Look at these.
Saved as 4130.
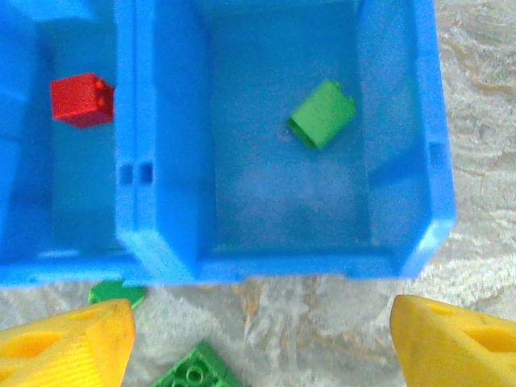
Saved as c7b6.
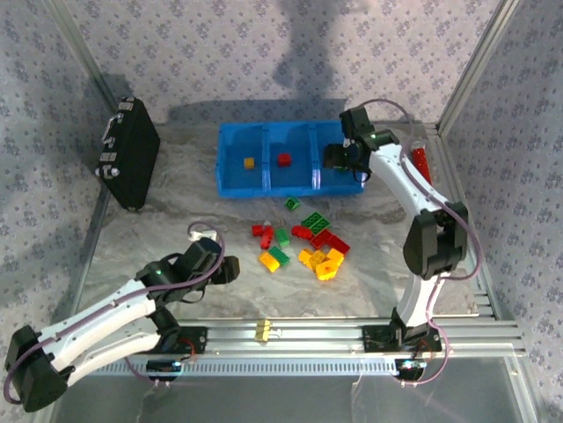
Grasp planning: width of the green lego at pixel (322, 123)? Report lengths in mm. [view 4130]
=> 47
